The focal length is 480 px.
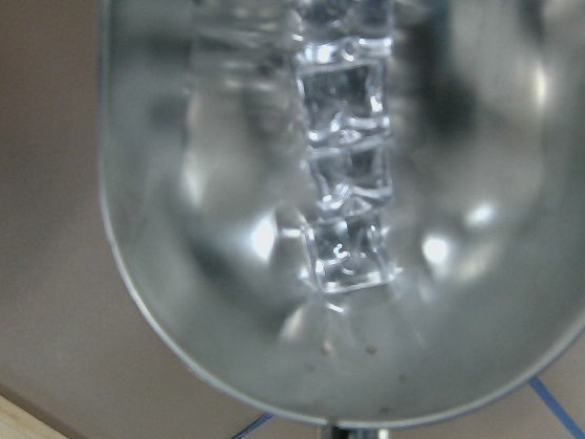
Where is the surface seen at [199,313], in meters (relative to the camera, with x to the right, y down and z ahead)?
(-0.032, 0.033, 0.171)

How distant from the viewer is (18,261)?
35.3cm

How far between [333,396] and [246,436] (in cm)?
33.0

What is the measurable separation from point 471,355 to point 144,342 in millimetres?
293

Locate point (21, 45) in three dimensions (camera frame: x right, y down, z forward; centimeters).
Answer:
(-16.2, -10.4, 29.2)

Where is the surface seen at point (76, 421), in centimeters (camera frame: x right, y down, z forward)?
(-18.4, 17.3, 42.0)

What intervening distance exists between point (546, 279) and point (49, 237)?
1.030 feet

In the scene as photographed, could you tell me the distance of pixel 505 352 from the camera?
0.526 feet

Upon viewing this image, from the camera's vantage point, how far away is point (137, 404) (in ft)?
1.363

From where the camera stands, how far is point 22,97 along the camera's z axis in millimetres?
305

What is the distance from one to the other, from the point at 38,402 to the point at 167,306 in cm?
31.5

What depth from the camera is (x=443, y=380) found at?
0.150 metres

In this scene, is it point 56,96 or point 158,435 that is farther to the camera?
point 158,435

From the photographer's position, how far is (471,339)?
0.539ft

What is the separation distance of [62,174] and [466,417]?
39.4 centimetres

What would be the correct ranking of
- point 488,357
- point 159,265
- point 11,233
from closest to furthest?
point 488,357 → point 159,265 → point 11,233

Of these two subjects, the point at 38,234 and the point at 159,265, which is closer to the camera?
the point at 159,265

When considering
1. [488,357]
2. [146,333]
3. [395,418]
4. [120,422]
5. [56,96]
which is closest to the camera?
[395,418]

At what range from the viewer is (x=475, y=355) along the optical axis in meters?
0.159

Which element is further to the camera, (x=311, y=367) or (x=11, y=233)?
(x=11, y=233)

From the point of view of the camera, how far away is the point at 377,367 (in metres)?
0.153

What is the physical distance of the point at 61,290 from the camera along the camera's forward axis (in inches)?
14.36

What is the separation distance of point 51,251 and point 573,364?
0.438 m
